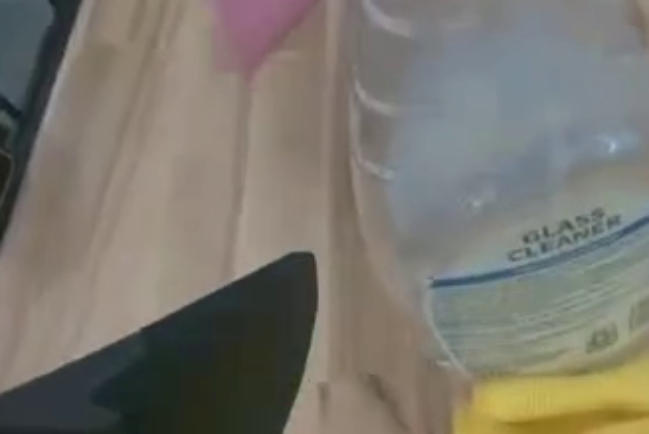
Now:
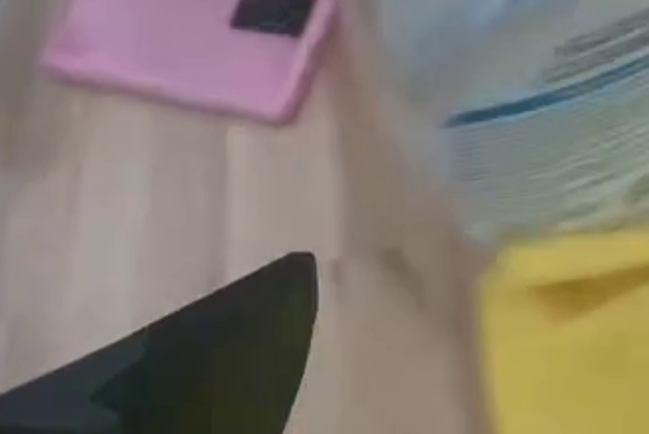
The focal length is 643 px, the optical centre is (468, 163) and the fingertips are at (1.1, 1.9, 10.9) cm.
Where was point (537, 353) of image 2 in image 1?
out of view
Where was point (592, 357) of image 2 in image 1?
out of view
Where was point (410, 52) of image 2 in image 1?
[406, 228]
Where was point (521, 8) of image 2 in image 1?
[494, 197]
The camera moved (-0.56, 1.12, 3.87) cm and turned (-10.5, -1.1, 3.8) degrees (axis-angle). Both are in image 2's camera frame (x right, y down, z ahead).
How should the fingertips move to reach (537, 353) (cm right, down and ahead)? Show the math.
In image 1: out of view, so can't triangulate
Estimated depth ≈ 20.3 cm
Right of the camera = (x − centre x) × depth / focal length = (537 − 468) × 20.3 / 643 = 2.2 cm
Down from the camera = (y − centre y) × depth / focal length = (353 − 163) × 20.3 / 643 = 6.0 cm
Offset = (right, down, depth) − fingertips = (2.2, 6.0, 20.3) − (1.1, 1.9, 10.9) = (1.1, 4.1, 9.4) cm
Would the fingertips close on that exact spot? no
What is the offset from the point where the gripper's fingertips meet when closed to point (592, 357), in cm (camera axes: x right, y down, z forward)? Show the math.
In image 1: out of view, so can't triangulate
Estimated depth ≈ 19.7 cm
Right of the camera = (x − centre x) × depth / focal length = (592 − 468) × 19.7 / 643 = 3.8 cm
Down from the camera = (y − centre y) × depth / focal length = (357 − 163) × 19.7 / 643 = 5.9 cm
Offset = (right, down, depth) − fingertips = (3.8, 5.9, 19.7) − (1.1, 1.9, 10.9) = (2.7, 4.0, 8.8) cm
Would the fingertips close on that exact spot? no
